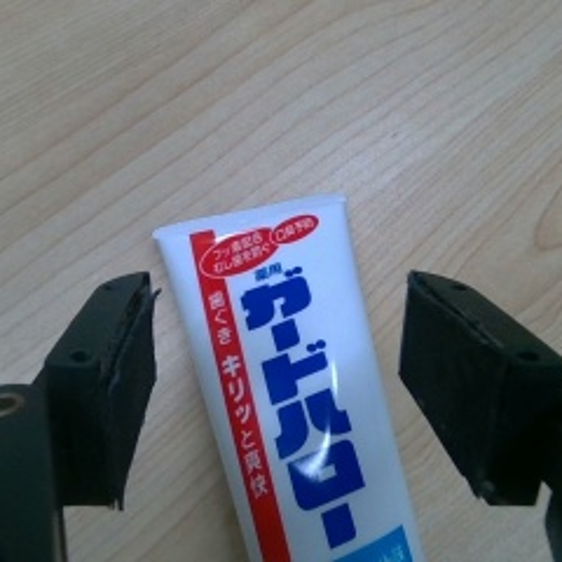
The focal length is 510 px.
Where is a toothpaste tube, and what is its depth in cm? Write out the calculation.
Pixel: (261, 263)
Opposite edges: (209, 411), (378, 373)
Apparent size = sqrt((378 - 209)^2 + (411 - 373)^2) = 173 px
Actual size ≈ 4.7 cm
Distance = focal length * actual size / apparent size = 510 * 4.7 / 173 = 13.9 cm
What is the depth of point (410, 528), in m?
0.123
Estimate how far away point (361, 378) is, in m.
0.135
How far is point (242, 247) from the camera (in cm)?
15.2
